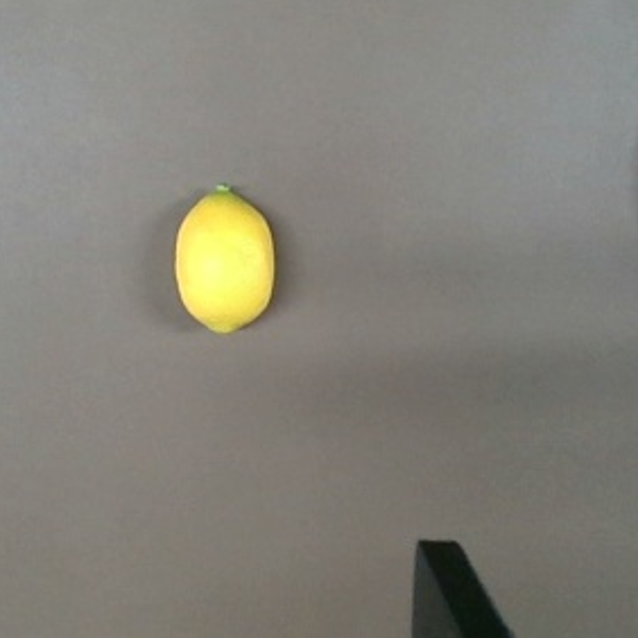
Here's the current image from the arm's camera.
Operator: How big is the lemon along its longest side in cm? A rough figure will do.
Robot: 9
